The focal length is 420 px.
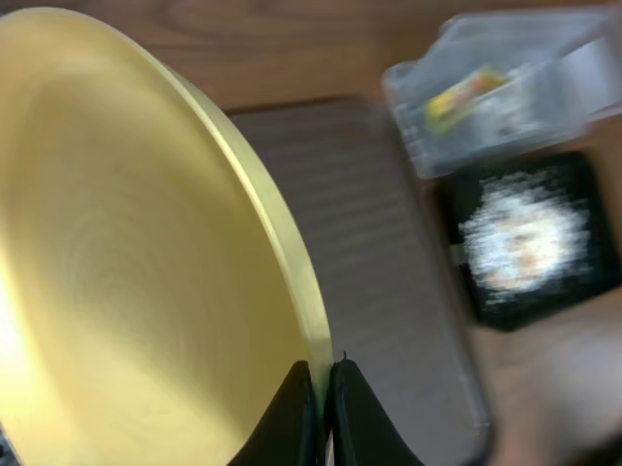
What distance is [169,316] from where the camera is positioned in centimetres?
15.8

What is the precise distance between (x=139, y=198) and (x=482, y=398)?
1.414 ft

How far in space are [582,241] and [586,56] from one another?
0.255 m

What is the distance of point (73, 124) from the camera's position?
0.153m

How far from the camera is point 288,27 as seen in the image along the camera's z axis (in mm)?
448

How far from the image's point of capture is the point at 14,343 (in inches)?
7.50

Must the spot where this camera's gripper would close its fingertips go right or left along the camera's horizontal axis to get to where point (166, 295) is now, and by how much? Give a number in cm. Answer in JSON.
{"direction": "left", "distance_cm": 5.4}

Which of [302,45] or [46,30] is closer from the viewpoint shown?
[46,30]

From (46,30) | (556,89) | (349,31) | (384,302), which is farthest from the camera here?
(556,89)

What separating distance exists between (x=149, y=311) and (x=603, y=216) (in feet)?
2.008

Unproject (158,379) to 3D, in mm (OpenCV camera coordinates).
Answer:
(-61, 59, 168)

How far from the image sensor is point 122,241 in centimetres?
16.2

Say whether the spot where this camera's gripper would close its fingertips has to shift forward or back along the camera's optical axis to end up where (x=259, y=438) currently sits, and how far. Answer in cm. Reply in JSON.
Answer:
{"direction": "back", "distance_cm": 3.5}

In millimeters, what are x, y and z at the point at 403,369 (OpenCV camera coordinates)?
(93, 138, 422)

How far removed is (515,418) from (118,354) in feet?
1.495

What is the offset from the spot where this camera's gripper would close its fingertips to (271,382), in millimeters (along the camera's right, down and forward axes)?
(-13, 13, 38)

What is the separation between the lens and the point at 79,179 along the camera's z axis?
163 mm

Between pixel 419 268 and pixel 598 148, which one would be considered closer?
pixel 419 268

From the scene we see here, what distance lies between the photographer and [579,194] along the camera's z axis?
58.0 centimetres

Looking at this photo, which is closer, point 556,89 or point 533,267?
point 533,267

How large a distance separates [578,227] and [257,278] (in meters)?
0.585

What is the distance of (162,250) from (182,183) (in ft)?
0.095

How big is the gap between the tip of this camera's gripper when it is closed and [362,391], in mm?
23

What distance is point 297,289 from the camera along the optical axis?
89 mm

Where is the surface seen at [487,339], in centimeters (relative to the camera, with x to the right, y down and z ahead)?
(20.1, 12.2, 47.4)

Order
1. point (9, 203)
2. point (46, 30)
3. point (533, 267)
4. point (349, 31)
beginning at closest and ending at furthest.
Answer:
point (46, 30) < point (9, 203) < point (349, 31) < point (533, 267)

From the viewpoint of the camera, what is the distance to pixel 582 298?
0.531m
